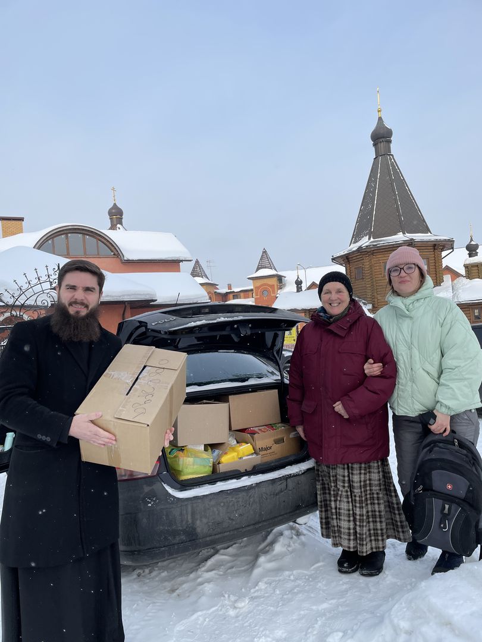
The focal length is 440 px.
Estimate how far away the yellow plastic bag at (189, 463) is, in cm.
281.1
